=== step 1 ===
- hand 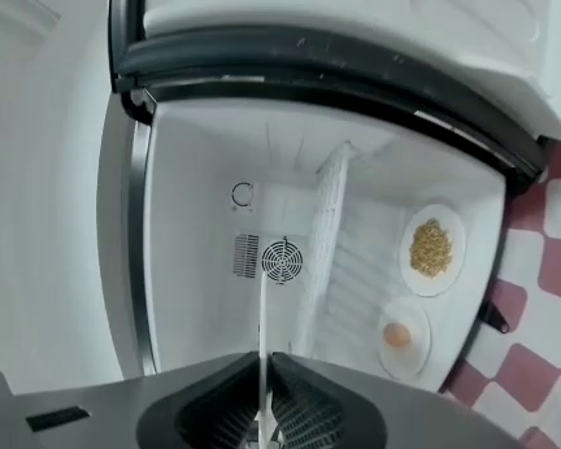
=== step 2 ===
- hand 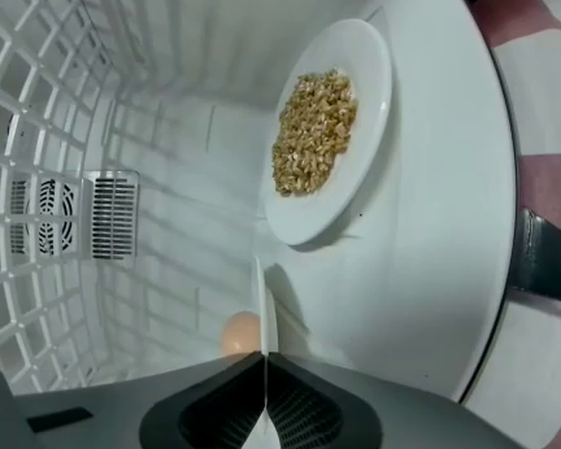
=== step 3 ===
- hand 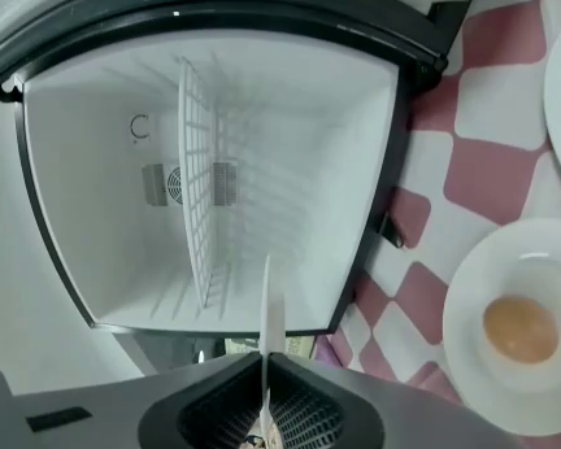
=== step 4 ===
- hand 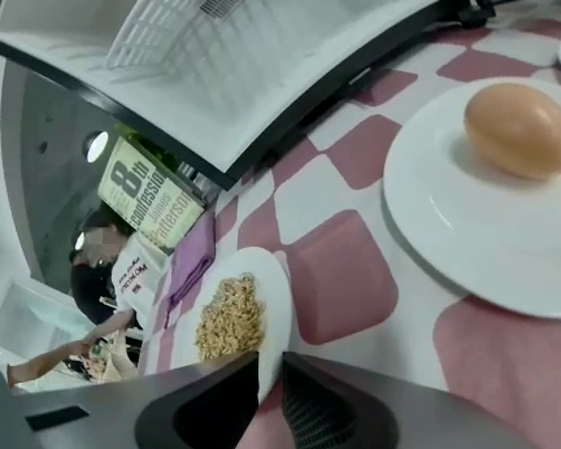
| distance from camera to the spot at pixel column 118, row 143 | 339 millimeters |
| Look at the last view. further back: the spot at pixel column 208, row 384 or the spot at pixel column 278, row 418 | The spot at pixel column 278, row 418 |
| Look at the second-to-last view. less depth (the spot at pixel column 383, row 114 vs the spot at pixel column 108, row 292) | The spot at pixel column 383, row 114 |
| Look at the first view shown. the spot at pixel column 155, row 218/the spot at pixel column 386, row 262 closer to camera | The spot at pixel column 155, row 218 |
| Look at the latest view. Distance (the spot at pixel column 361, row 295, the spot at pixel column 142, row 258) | 1011 millimeters |
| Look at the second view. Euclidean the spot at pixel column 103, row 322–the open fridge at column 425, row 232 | 295 millimeters |
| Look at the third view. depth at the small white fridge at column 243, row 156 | 381 millimeters |
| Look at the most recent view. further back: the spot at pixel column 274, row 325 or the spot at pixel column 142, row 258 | The spot at pixel column 142, row 258 |
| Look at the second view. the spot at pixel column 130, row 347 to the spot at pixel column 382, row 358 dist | 262 millimeters |
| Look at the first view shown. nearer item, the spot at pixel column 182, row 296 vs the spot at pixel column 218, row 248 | The spot at pixel column 182, row 296 |
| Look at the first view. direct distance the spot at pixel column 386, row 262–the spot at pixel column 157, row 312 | 420 millimeters |
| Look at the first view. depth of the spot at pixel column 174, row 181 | 206 millimeters |
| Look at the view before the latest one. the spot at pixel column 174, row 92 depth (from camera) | 277 millimeters |
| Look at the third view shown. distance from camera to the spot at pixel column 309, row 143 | 387 millimeters |
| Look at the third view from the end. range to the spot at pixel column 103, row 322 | 160 millimeters |
